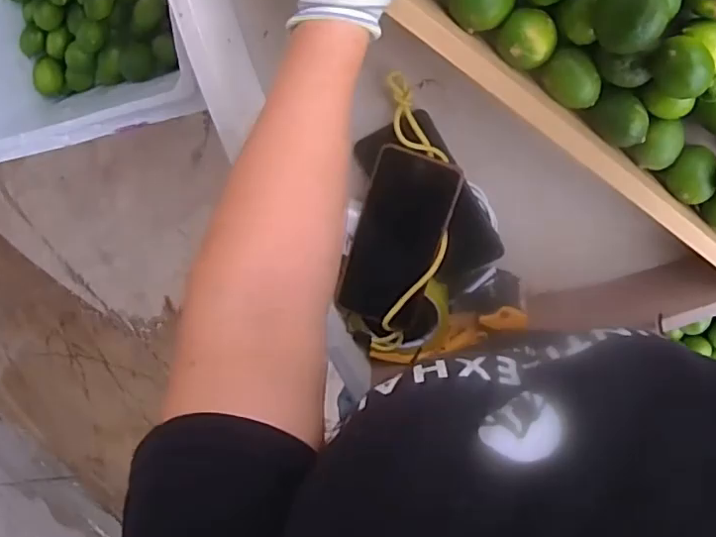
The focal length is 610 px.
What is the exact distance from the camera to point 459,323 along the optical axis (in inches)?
24.73

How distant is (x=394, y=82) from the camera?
49.7cm

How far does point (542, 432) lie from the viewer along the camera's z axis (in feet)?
0.755

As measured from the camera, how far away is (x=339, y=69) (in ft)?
1.176

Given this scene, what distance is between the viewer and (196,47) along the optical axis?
1.448 ft

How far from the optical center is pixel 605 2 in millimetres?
395

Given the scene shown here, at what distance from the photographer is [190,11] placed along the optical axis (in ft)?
1.394

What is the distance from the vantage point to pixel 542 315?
2.500 ft

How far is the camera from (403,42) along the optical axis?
50.4 centimetres
